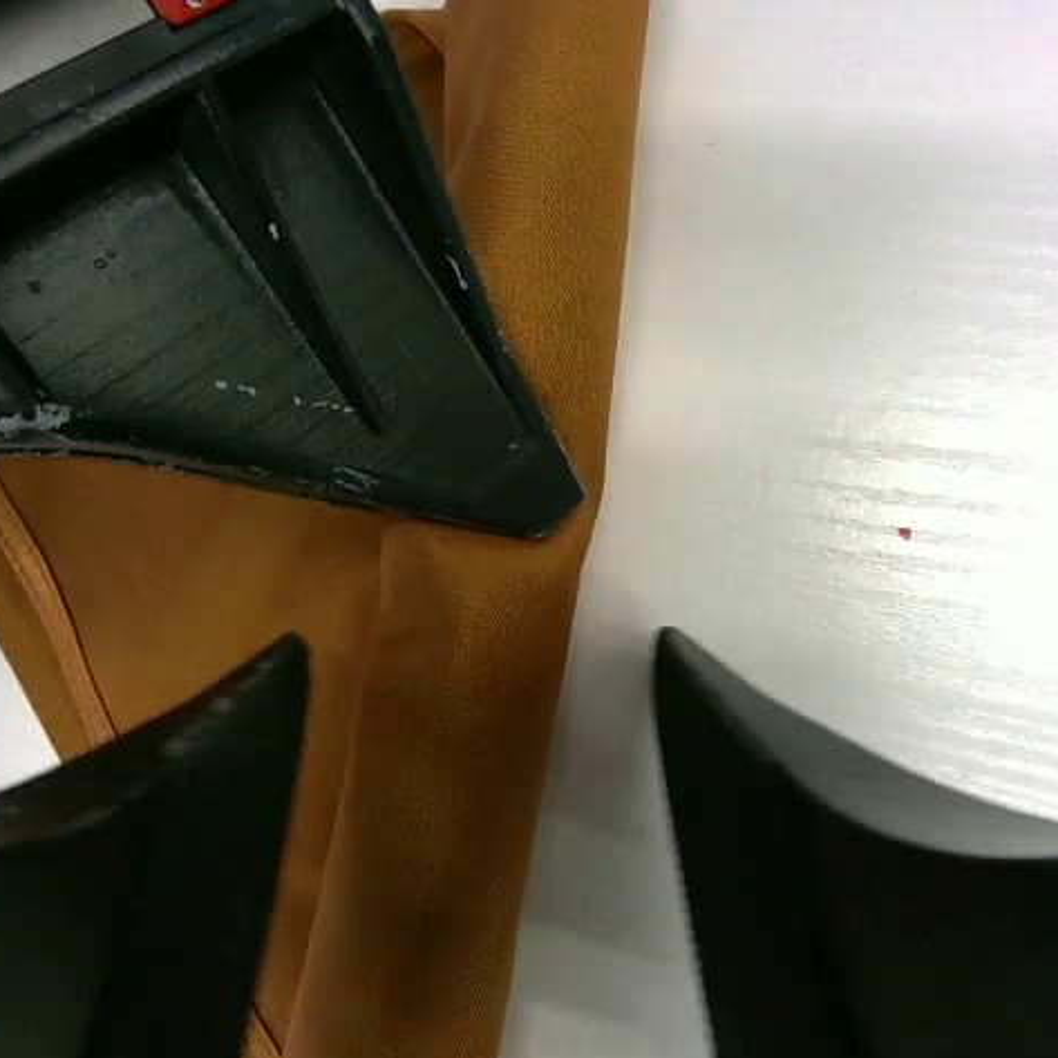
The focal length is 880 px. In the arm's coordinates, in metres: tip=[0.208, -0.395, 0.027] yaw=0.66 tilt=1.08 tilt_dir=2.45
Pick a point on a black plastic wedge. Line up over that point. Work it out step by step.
Black plastic wedge: at (247, 291)
Going straight down, the gripper lands at: (472, 650)
Gap right in the picture ~ -0.008 m
Gap up in the picture ~ 0.043 m
Picture right, in the arm's axes = (cos(yaw), sin(yaw)) = (cos(0.66), sin(0.66)) = (0.790, 0.613)
Picture up, in the arm's axes = (-sin(yaw), cos(yaw)) = (-0.613, 0.790)
Move = gap right * picture right + gap up * picture up = -0.008 * (0.790, 0.613) + 0.043 * (-0.613, 0.790) = (-0.033, 0.029) m
New position = tip + move = (0.208, -0.395) + (-0.033, 0.029) = (0.175, -0.366) m
Distance to move = sqrt((-0.033)**2 + 0.029**2) = 0.044 m
Lined up to begin with (within 0.02 m)? 0.044 >= 0.02, so no
